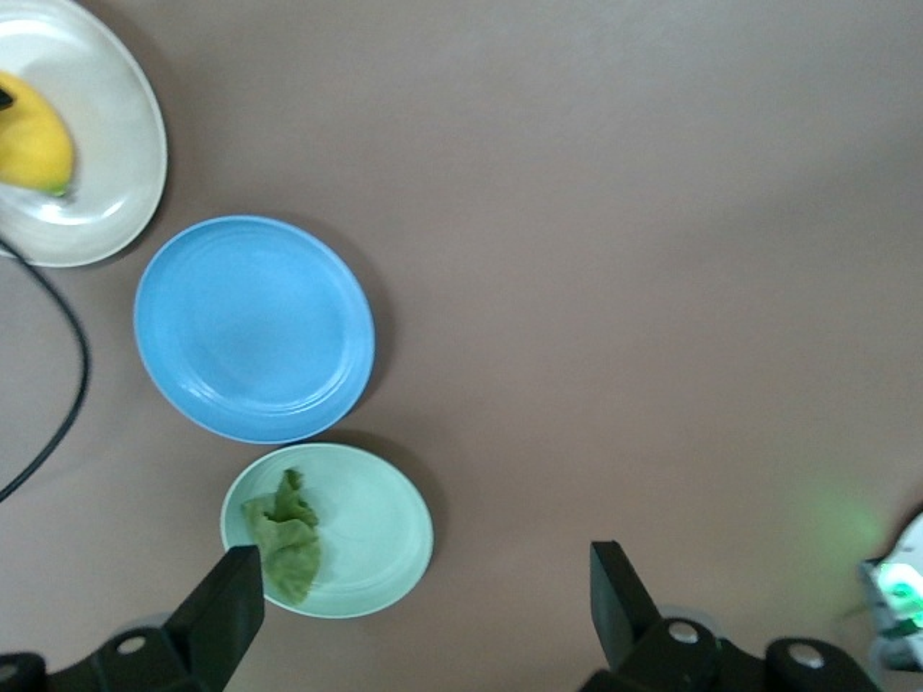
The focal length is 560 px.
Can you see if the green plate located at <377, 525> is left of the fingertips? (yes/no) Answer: yes
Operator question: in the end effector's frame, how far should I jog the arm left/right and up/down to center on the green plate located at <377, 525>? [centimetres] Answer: 7.1 cm to the left; 15.4 cm down
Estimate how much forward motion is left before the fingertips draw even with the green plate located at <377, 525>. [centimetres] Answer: approximately 35.9 cm
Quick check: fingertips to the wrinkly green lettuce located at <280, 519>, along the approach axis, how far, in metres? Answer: approximately 0.349 m
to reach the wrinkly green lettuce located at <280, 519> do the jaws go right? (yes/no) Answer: no
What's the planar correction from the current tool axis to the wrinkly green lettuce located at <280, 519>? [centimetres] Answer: 16.0 cm to the left; 14.3 cm down
